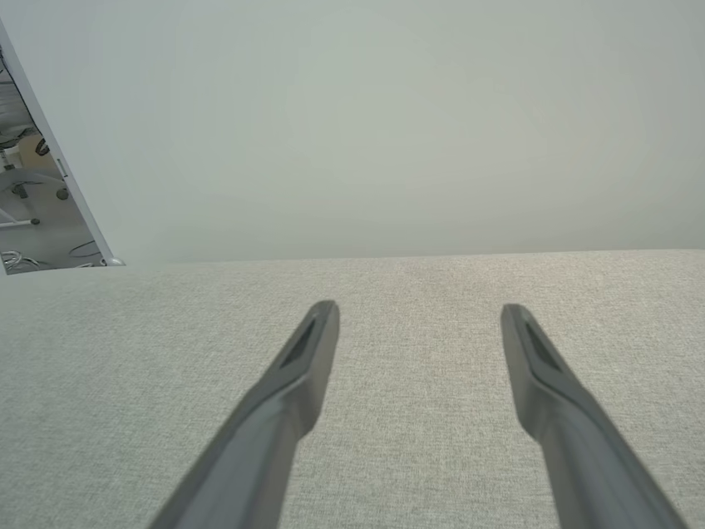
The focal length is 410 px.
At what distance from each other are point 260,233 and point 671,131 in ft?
2.19

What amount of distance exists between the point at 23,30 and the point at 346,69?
55.8cm

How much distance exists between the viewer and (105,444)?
27.8 centimetres

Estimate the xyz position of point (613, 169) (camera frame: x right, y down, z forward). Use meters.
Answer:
(0.368, -0.136, 0.538)

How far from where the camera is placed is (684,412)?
0.719 feet

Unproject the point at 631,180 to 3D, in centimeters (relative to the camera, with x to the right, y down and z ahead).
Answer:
(39.7, -12.0, 53.7)

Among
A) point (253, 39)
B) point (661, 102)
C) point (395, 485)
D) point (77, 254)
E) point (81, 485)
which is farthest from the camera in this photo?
point (77, 254)

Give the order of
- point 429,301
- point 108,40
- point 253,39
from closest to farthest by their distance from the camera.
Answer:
1. point 429,301
2. point 253,39
3. point 108,40

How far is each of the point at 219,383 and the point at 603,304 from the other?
1.039ft

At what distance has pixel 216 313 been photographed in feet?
1.31

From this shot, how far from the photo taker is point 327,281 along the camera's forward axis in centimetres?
43.4

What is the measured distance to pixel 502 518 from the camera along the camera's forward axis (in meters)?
0.19

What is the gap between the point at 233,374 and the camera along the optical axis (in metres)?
0.32

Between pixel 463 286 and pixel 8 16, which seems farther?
pixel 8 16

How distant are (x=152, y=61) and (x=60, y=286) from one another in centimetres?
37.5

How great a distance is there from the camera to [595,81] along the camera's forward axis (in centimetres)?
49.7

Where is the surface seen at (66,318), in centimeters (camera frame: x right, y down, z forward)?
(-28.7, 5.6, 44.3)

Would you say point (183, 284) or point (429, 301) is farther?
point (183, 284)

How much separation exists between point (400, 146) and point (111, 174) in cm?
55.6

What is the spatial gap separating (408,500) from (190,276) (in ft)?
1.25

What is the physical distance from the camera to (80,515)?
0.777 ft

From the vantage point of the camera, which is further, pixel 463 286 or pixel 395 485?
pixel 463 286

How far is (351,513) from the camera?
20.8 centimetres
